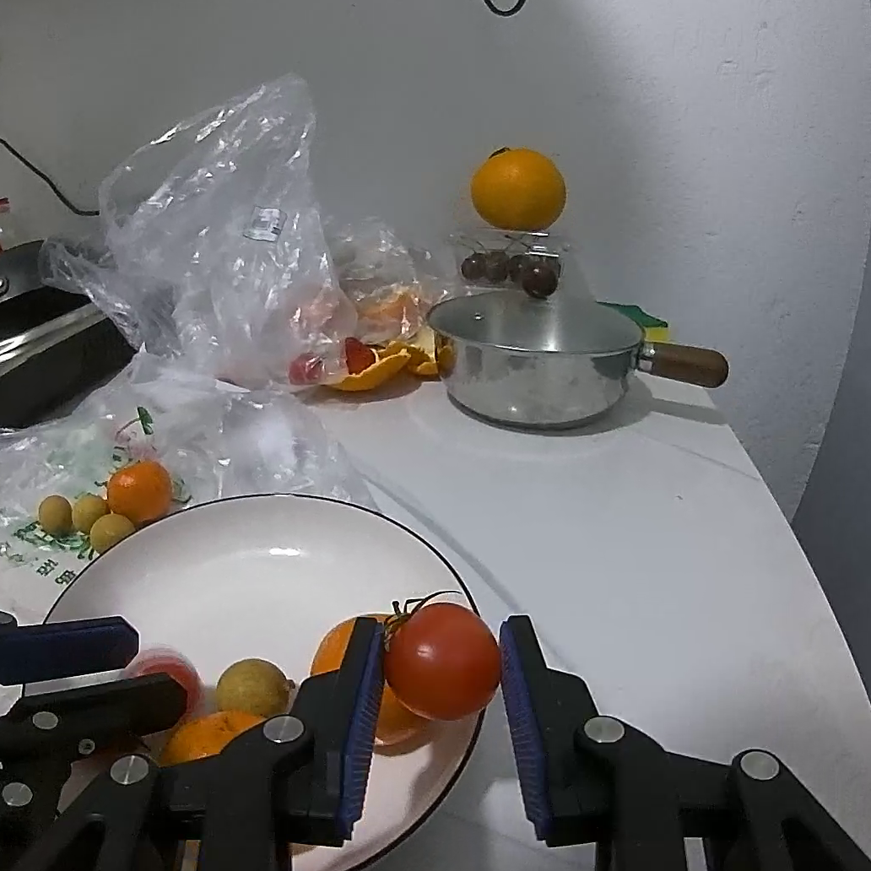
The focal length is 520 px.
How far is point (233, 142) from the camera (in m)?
0.33
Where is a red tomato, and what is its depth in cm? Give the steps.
Pixel: (440, 664)
Opposite edges: (405, 620), (482, 708)
Size in the image = √((482 − 405)² + (708 − 620)²) = 117 px
True size ≈ 2.7 cm
Distance from the camera = focal length × true size ÷ size in the image = 520 × 2.7 ÷ 117 = 12.0 cm
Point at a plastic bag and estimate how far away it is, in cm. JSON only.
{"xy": [211, 214], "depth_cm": 34.8}
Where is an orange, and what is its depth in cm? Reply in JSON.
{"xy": [141, 489], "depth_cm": 26.1}
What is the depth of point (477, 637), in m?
0.12
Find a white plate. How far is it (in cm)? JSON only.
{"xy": [225, 581], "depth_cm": 22.4}
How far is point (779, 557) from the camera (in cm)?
24.8
